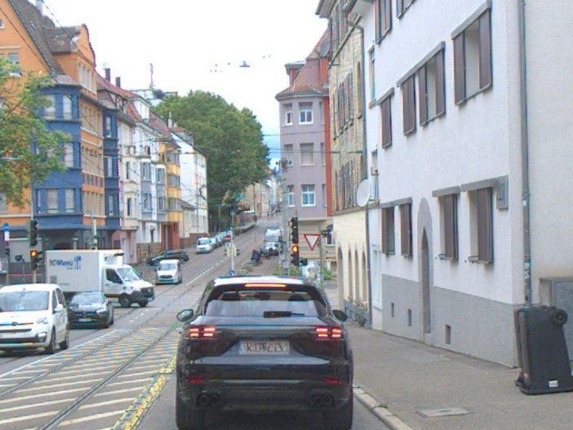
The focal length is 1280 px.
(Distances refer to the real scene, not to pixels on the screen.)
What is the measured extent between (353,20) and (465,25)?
22.5 m

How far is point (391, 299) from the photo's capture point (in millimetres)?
36656

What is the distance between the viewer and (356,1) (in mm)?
40430

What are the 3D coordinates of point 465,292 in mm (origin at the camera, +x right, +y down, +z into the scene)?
(3482, 1442, 25034)

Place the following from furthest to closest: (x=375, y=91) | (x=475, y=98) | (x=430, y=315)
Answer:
(x=375, y=91) → (x=430, y=315) → (x=475, y=98)

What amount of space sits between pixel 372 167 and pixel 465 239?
16.6m

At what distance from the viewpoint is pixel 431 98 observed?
28.8 metres

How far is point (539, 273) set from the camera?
20710 mm

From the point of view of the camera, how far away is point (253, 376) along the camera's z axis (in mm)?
13239

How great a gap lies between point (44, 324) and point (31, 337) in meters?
0.71

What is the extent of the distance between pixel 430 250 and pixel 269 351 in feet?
56.8

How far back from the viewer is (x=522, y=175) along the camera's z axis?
2069cm

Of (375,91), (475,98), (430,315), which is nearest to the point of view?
(475,98)

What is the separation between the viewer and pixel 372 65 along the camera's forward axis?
41390 millimetres

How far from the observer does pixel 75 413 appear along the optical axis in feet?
55.1

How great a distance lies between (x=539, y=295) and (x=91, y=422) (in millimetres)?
8304

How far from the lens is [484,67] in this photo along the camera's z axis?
2257 cm

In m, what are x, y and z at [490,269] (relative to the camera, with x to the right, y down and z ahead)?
(3.58, 0.92, 22.59)

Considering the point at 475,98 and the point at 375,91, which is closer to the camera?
the point at 475,98

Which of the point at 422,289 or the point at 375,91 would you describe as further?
the point at 375,91

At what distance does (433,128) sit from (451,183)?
2.36 m

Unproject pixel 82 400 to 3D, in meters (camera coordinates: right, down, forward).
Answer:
(-3.03, 2.62, 18.91)
